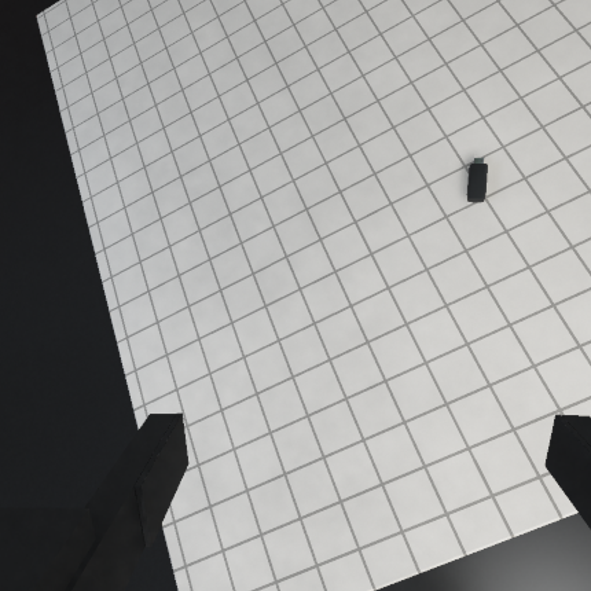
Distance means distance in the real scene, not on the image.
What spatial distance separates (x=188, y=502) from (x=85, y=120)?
1.466 feet

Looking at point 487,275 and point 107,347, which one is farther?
point 107,347

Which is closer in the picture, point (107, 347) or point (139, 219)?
point (139, 219)

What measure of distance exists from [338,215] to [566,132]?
201 mm

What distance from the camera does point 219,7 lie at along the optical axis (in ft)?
1.722

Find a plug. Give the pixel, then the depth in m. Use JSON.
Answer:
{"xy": [477, 180], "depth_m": 0.360}

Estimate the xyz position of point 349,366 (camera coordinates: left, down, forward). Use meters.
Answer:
(-0.045, 0.059, 0.355)

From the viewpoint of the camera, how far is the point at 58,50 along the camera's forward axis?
59.1 cm

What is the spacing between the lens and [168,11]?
21.62 inches

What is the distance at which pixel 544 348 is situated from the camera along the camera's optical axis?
31.3 cm

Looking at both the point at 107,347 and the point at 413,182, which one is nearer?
the point at 413,182

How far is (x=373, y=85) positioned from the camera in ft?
1.406

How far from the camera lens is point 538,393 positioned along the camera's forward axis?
0.306 m

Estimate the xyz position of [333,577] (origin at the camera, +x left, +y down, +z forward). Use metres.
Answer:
(-0.028, 0.211, 0.312)

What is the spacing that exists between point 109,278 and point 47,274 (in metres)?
1.342

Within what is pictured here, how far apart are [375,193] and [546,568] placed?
0.992m

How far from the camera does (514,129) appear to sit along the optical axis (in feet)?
1.218

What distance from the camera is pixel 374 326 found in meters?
0.358
